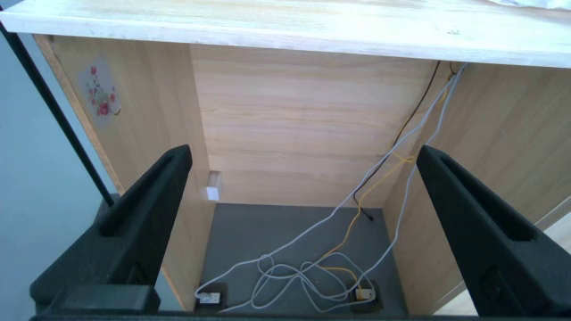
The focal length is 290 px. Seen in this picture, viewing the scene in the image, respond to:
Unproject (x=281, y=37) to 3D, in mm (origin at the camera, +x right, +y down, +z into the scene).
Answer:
(-5, -121, 275)

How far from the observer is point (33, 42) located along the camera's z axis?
0.287 m

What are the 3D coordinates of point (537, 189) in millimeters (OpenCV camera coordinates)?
(505, 39, 614)

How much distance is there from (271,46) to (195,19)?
0.076 m

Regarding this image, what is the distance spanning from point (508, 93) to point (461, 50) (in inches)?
20.96

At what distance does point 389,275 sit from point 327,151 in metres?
0.546

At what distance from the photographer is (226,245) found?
1210 mm

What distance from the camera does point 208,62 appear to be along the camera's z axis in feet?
2.785

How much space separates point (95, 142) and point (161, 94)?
264 millimetres

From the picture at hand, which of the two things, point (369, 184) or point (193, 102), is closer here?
point (193, 102)

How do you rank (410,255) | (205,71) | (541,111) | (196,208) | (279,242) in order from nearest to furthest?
(541,111), (205,71), (196,208), (410,255), (279,242)

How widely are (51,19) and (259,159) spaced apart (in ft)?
2.908

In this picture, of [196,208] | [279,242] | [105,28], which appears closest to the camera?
[105,28]

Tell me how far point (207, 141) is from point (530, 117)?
0.899 m

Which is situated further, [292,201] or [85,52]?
[292,201]

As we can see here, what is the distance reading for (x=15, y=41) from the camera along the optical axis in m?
0.300

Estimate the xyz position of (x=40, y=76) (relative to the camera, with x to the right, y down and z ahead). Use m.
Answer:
(-0.274, -0.105, 0.335)

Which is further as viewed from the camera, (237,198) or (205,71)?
(237,198)

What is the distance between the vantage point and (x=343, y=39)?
279 mm

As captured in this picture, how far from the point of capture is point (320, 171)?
1.194 metres

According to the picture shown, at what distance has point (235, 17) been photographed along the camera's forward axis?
0.957 ft

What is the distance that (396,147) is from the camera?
3.585ft

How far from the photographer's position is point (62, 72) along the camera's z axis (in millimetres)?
311
